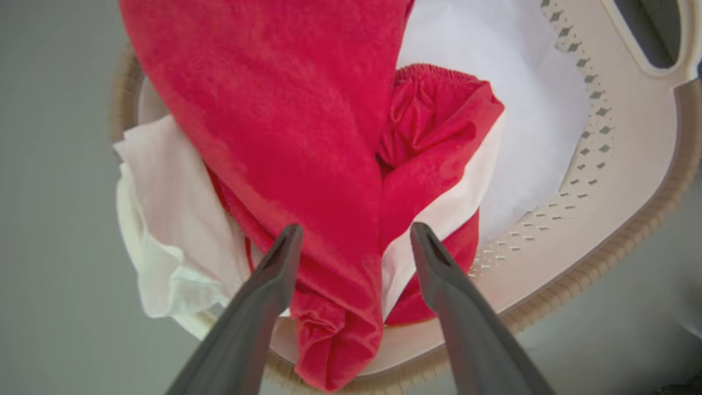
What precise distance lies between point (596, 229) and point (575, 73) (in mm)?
121

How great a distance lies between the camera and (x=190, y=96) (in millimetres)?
133

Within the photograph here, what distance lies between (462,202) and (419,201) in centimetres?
2.9

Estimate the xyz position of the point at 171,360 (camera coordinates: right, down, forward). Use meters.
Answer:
(-0.213, 0.180, 0.306)

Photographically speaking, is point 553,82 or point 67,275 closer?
point 553,82

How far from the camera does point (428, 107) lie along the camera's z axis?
18.4 cm

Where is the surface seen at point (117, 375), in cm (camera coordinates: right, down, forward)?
(-28.8, 20.5, 30.9)

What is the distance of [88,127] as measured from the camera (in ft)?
0.932

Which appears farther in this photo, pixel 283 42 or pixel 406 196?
pixel 406 196

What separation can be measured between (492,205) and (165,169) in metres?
0.229

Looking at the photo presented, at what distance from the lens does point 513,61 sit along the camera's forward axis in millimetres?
216

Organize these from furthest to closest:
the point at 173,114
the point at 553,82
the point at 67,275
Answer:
1. the point at 67,275
2. the point at 553,82
3. the point at 173,114

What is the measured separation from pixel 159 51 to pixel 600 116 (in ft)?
0.929

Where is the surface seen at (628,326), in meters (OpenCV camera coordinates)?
(0.339, 0.145, 0.309)

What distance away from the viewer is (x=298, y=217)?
0.467ft

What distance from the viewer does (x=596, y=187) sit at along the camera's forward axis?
18.2 cm

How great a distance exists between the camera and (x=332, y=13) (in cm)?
13.8

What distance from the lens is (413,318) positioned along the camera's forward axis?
170 millimetres

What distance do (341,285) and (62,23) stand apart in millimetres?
430

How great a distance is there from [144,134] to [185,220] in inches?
1.83

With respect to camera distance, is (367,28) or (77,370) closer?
(367,28)

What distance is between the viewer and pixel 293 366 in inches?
5.75

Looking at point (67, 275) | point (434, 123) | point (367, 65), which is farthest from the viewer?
point (67, 275)
